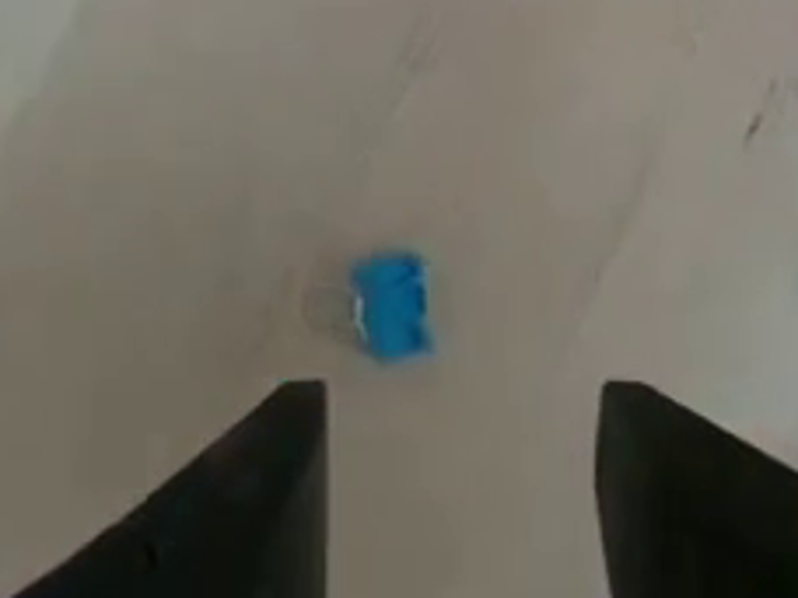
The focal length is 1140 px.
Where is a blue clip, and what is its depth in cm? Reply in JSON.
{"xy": [390, 274], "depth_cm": 17.9}
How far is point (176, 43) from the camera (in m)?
0.171
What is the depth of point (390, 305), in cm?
17.8
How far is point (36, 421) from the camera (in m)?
0.167
